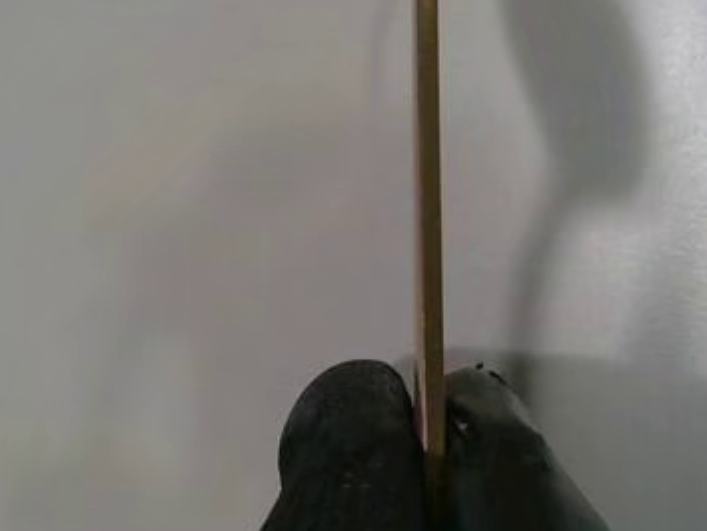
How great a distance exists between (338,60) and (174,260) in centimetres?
4.3

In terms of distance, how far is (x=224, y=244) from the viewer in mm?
134

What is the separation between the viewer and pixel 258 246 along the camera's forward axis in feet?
0.428

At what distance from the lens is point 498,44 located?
12.3 centimetres

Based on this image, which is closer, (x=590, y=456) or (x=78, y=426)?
(x=590, y=456)

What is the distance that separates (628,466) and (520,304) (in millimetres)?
25

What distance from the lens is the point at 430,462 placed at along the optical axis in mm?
79

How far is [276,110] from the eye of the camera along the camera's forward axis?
5.42 inches

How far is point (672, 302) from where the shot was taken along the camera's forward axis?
0.102 meters

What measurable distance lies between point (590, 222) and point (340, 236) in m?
0.037

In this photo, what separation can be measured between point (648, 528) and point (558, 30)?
7.0cm

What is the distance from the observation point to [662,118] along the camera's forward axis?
0.110 m

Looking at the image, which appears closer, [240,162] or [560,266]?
[560,266]

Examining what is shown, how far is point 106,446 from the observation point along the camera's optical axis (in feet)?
0.434

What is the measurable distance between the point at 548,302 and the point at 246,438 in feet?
0.159

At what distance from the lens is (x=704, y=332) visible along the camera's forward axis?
0.099 m

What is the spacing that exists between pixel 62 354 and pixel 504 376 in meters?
0.079

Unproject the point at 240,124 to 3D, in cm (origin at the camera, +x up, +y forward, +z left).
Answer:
(2.4, 14.0, 1.9)

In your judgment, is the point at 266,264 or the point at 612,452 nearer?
the point at 612,452

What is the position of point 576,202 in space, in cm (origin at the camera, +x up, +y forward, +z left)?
(0.8, 11.1, -3.0)

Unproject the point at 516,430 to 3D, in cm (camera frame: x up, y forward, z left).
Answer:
(-1.7, 8.4, -1.7)
